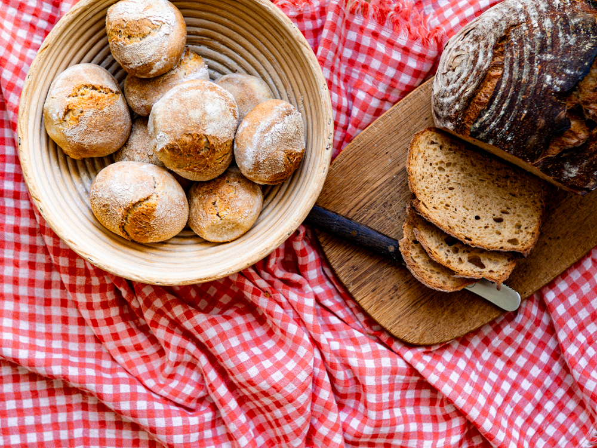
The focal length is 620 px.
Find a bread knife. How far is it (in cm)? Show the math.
Pixel: (394, 252)
Endpoints: (308, 214), (519, 304)
Apparent size = sqrt((519 - 308)^2 + (304 - 214)^2) = 229 px
Actual size: about 23.6 cm
Distance from the camera = focal length * actual size / apparent size = 620 * 23.6 / 229 = 63.9 cm
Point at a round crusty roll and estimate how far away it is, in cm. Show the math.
Pixel: (194, 129)
Endpoints: (193, 179), (195, 80)
Apparent size = sqrt((195 - 193)^2 + (179 - 80)^2) = 99 px
Actual size: about 8.7 cm
Distance from the camera = focal length * actual size / apparent size = 620 * 8.7 / 99 = 54.5 cm
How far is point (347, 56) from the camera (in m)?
0.653
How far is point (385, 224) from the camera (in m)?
0.651
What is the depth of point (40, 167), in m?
0.565
